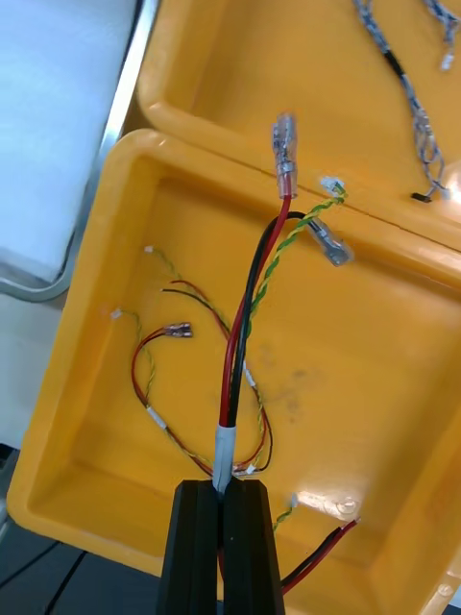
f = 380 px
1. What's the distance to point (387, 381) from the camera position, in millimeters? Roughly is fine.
318mm
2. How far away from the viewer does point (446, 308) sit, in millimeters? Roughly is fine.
304mm
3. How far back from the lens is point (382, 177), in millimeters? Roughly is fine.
284mm
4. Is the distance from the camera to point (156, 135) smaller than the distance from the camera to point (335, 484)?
Yes
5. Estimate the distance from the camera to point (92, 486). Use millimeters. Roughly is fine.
329mm
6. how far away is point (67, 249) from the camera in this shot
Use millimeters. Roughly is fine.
303mm
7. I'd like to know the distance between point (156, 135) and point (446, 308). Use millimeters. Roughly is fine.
256mm
